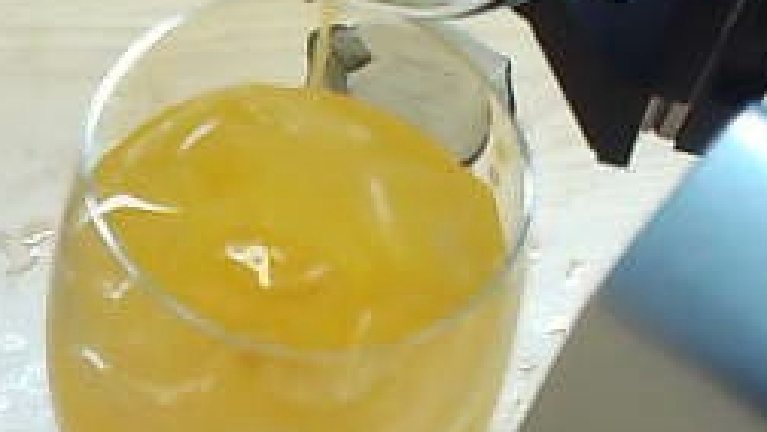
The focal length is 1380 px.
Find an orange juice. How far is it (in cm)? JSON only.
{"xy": [287, 360], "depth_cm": 19.3}
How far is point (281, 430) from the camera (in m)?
0.195
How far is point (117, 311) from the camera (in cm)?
20.1
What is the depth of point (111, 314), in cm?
20.2
